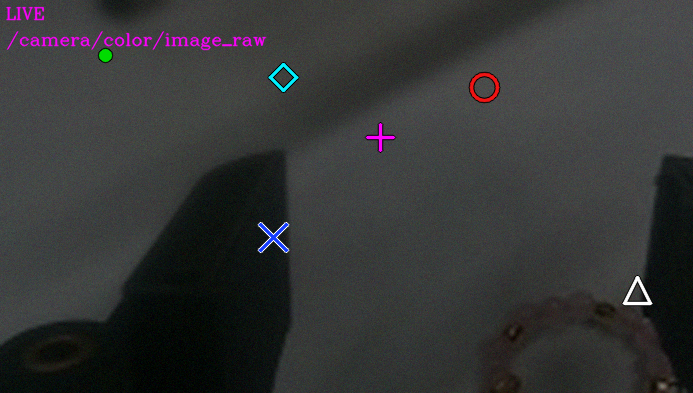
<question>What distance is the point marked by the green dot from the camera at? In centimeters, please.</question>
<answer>approximately 15.6 centimetres</answer>
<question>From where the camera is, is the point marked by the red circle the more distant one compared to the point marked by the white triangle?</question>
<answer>yes</answer>
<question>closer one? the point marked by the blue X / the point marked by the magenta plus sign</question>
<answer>the point marked by the blue X</answer>
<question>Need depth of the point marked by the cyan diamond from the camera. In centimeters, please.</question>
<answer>approximately 15.1 centimetres</answer>
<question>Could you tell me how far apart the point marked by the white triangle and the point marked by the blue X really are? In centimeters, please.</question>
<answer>approximately 6.5 centimetres</answer>
